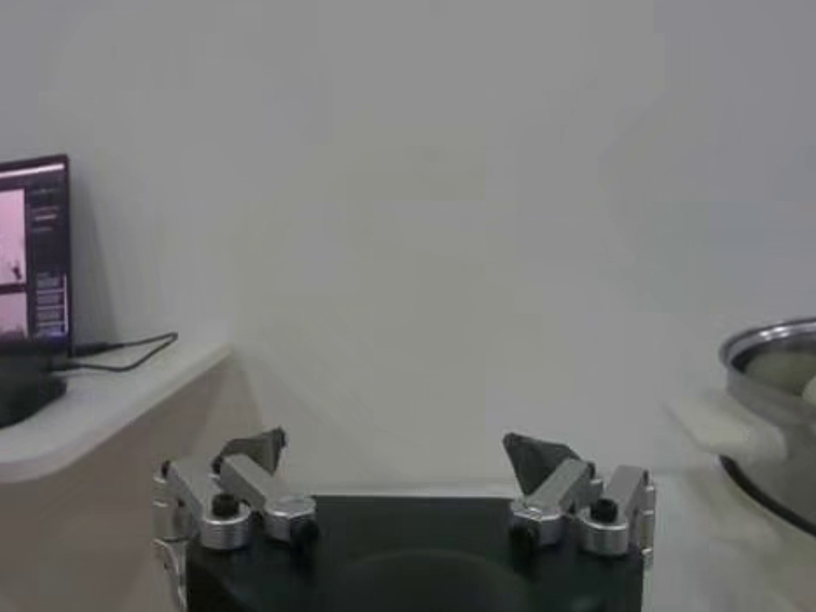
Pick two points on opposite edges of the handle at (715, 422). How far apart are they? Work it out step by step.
Physical span ≈ 6.9 cm
Opposite edges: (681, 399), (771, 459)
Span in the image = √((771 - 681)² + (459 - 399)²) = 108 px
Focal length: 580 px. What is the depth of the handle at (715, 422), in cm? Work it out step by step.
Depth = focal length · physical span / span in the image = 580 · 6.9 / 108 = 37.1 cm
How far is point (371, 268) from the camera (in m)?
0.697
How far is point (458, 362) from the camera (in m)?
0.697
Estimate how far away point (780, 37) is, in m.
0.593
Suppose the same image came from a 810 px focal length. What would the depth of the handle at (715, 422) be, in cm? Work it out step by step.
Depth = focal length · physical span / span in the image = 810 · 6.9 / 108 = 51.8 cm
